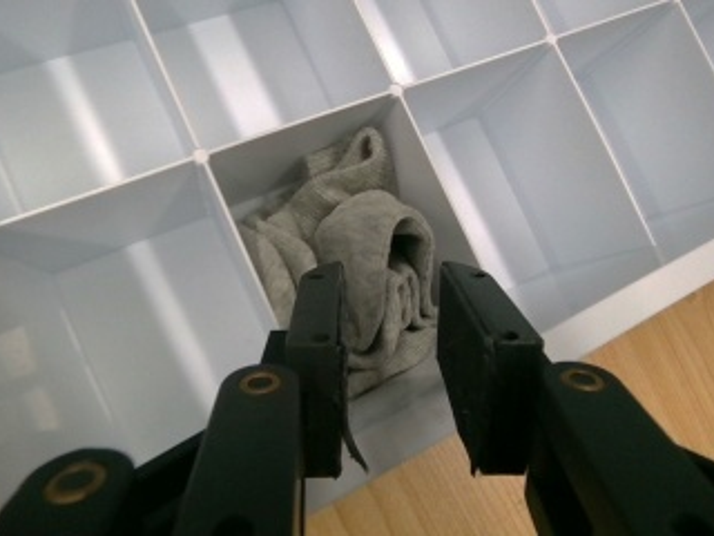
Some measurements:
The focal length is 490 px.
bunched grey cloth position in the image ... (362, 273)
